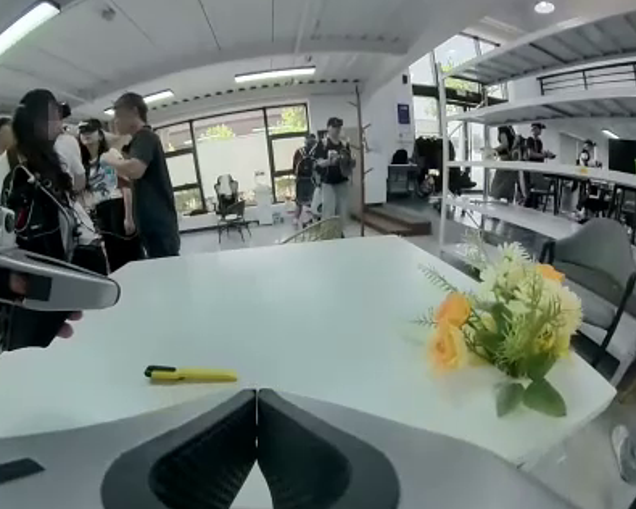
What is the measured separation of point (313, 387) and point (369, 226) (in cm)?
412.9

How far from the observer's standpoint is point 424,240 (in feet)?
11.533

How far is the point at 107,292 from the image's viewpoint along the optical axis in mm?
140

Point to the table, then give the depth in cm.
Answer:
[292,324], 30.2 cm

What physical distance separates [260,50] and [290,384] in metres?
4.002

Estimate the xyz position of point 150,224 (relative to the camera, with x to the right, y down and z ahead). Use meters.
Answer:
(-0.930, -0.189, 1.161)

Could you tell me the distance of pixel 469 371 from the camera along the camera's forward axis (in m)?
0.213

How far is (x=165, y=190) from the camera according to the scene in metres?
1.181

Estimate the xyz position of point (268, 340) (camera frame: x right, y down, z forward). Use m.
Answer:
(-0.056, 0.101, 0.270)

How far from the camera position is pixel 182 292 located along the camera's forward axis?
0.401m

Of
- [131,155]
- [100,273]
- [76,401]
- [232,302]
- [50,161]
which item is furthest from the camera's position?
[131,155]

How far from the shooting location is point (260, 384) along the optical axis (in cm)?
20.5

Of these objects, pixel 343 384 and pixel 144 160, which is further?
pixel 144 160

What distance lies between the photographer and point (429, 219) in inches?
159.58

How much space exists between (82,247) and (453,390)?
49.94 inches

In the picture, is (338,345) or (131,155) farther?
(131,155)

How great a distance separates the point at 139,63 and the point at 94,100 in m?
1.026

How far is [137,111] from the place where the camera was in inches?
41.60

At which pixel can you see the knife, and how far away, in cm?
(190,376), 19.7 cm
